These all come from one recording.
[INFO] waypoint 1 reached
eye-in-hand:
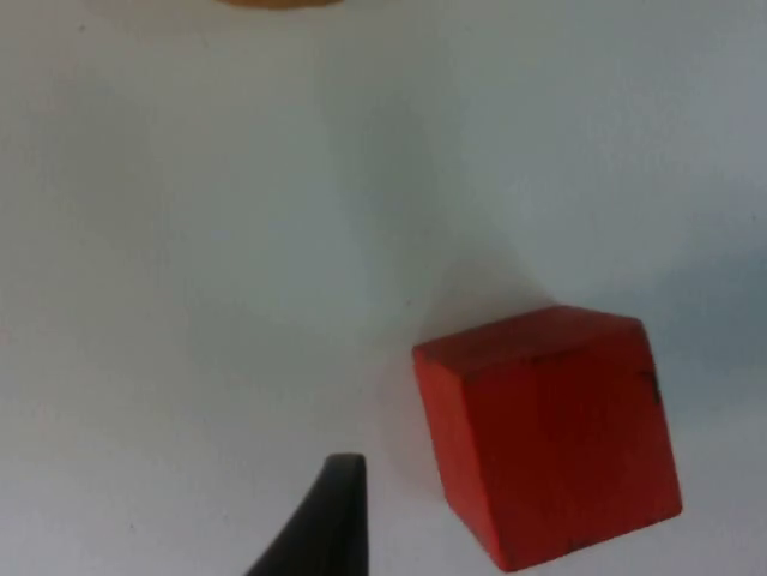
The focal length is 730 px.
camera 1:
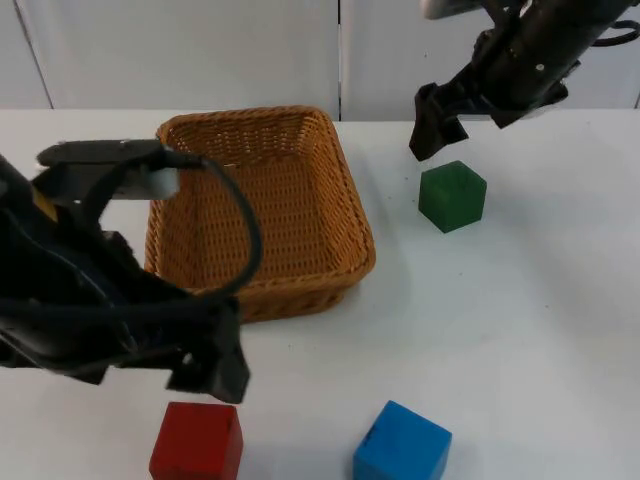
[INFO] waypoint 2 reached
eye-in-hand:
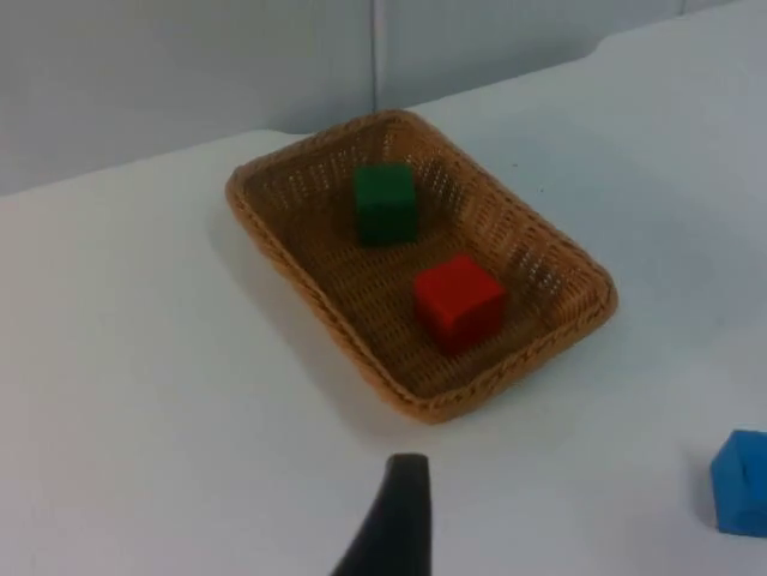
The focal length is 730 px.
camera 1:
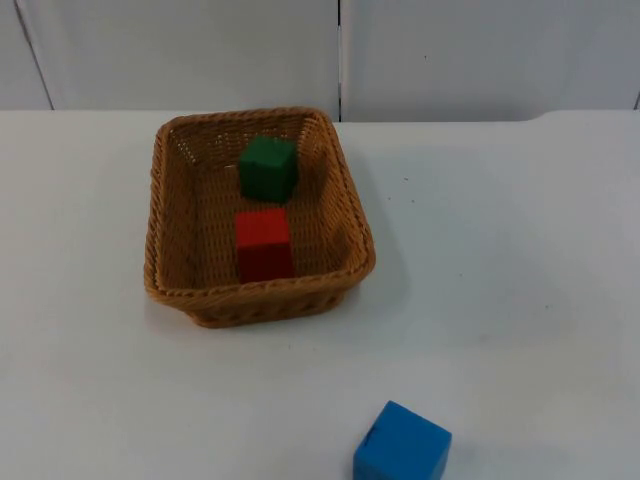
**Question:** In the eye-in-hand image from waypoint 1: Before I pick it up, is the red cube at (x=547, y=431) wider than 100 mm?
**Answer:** no

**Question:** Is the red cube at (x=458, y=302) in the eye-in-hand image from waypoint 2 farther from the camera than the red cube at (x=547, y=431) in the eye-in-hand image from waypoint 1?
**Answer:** yes

